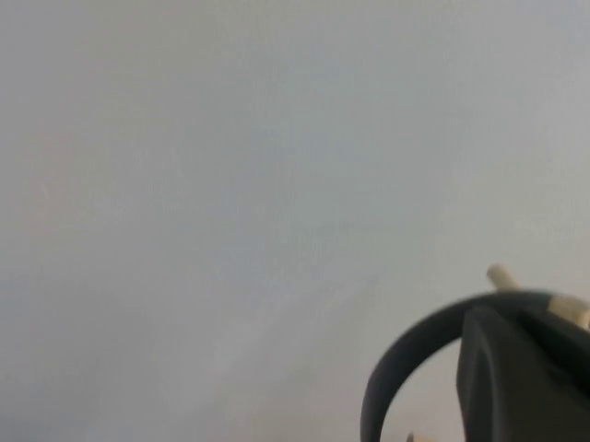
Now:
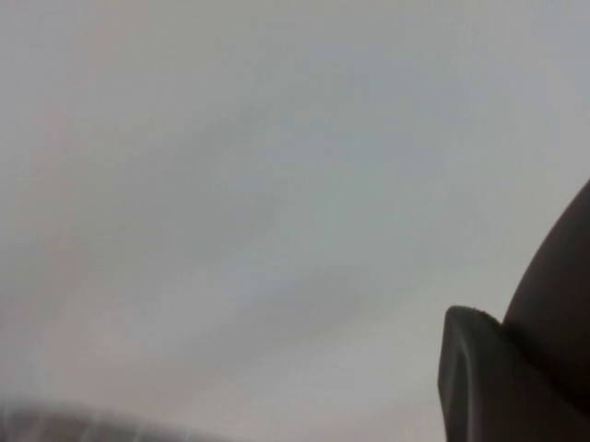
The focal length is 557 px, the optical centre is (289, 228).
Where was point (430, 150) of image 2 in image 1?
[251, 128]
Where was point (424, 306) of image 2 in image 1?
[293, 274]
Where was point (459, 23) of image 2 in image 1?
[239, 15]
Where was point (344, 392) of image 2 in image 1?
[251, 384]
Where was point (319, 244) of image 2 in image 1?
[182, 240]
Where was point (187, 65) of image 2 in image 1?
[14, 101]
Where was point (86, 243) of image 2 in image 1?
out of view
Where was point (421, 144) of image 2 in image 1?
[242, 125]
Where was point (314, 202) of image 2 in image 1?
[166, 200]
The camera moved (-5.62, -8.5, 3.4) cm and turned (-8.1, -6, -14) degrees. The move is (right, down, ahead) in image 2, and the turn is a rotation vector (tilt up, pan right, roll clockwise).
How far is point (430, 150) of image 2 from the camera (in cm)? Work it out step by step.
Same point in image 1: (251, 128)
Lens distortion: small
Corrected for the turn = (251, 128) rotated by (8.1, 6, 14) degrees = (345, 45)
Parallax in y = 45 - 150 = -105 px
Pixels from centre = 45 - 228 = -183 px
Depth = (focal length * move down - pixels from centre * move ahead) / parallax = (557 * (-8.5) - (-183) * 3.4) / (-105) = (-4734.5 - (-622.2)) / (-105) = -4112.3 / (-105) = 39.2 cm
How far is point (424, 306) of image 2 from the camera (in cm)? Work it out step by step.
Same point in image 1: (293, 274)
Lens distortion: small
Corrected for the turn = (293, 274) rotated by (8.1, 6, 14) degrees = (349, 203)
Parallax in y = 203 - 306 = -103 px
Pixels from centre = 203 - 228 = -25 px
Depth = (focal length * move down - pixels from centre * move ahead) / parallax = (557 * (-8.5) - (-25) * 3.4) / (-103) = (-4734.5 - (-85)) / (-103) = -4649.5 / (-103) = 45.1 cm
